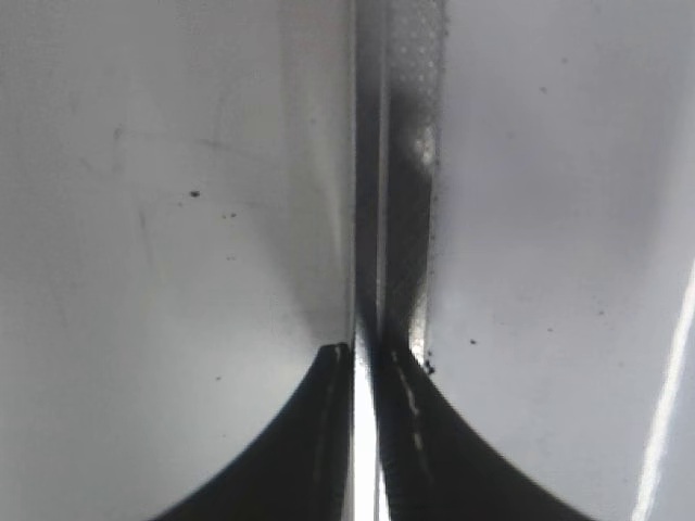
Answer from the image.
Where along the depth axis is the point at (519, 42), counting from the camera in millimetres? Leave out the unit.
97
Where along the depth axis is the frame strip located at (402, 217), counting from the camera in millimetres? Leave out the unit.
107
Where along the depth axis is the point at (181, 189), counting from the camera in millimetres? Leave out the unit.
105
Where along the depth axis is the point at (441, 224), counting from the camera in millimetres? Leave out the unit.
108
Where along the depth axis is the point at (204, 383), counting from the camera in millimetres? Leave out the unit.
121
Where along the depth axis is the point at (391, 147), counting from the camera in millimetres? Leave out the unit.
102
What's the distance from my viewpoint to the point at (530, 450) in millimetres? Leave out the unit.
128
